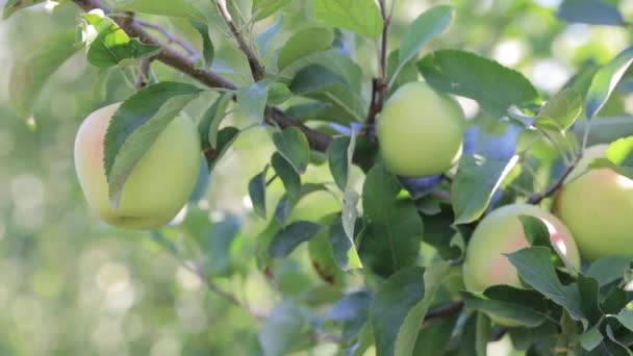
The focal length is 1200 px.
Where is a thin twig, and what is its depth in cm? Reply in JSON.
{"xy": [221, 290], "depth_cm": 106.8}
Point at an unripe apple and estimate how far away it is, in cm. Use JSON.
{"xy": [146, 177], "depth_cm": 65.3}
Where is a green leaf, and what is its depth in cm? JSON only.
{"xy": [140, 129], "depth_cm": 62.9}
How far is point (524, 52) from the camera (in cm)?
127.0
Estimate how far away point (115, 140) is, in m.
0.63
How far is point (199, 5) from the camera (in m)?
0.65
